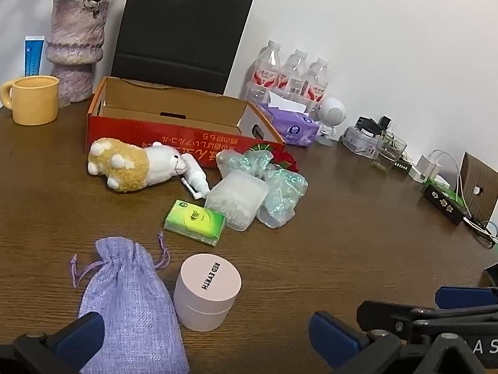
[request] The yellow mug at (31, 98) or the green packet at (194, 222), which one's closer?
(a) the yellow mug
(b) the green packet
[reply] b
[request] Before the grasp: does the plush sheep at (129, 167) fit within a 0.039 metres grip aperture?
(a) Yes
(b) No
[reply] b
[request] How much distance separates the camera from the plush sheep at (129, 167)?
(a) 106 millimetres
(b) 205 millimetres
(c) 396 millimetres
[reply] c
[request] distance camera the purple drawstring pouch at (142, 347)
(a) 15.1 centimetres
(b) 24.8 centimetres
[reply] b
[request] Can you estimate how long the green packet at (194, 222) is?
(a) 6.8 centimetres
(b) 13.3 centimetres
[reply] a
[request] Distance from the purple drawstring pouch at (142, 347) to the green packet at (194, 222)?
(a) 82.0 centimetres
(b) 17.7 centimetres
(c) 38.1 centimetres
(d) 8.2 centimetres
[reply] b
